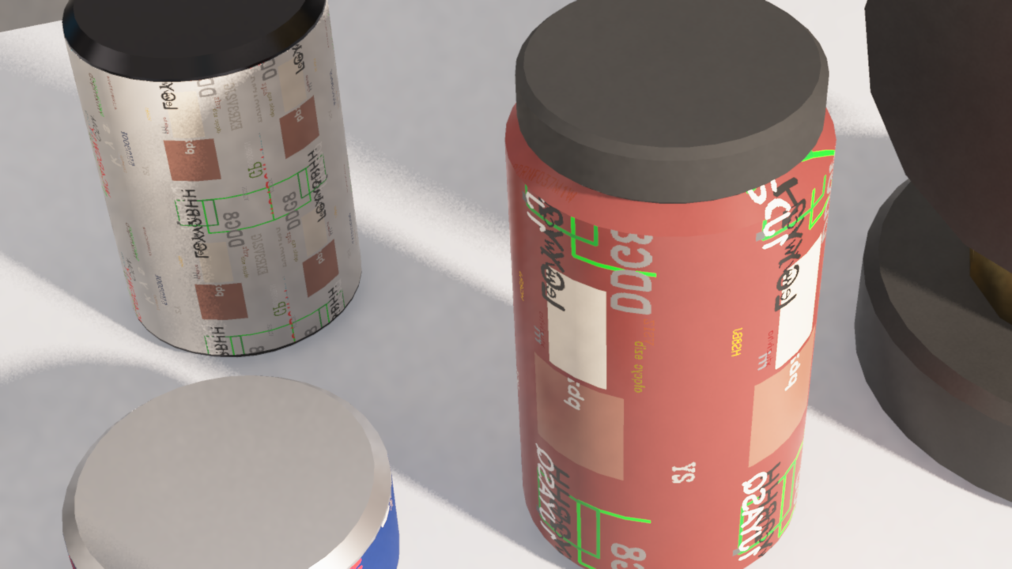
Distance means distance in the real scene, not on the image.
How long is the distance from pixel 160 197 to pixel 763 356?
182 mm

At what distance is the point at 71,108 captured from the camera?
2.047ft

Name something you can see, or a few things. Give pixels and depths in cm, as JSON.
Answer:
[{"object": "can", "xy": [220, 165], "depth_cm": 46.7}]

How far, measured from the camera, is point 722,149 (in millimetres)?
351

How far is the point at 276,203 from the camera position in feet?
1.581

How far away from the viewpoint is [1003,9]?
1.291ft

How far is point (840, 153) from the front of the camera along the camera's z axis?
0.584 metres

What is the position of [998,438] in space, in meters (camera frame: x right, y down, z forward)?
(0.131, 0.041, 0.448)

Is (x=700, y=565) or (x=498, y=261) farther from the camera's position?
(x=498, y=261)

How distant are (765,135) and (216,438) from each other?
175 mm

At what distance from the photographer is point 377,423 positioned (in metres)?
0.496

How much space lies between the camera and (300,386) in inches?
18.07

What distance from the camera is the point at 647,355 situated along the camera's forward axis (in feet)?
1.261

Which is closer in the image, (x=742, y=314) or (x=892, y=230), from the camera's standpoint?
(x=742, y=314)

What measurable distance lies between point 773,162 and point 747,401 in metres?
0.067

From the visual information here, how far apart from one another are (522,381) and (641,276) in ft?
0.223

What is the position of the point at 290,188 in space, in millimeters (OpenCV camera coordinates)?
(-62, -27, 482)

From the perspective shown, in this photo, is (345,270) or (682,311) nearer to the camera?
(682,311)
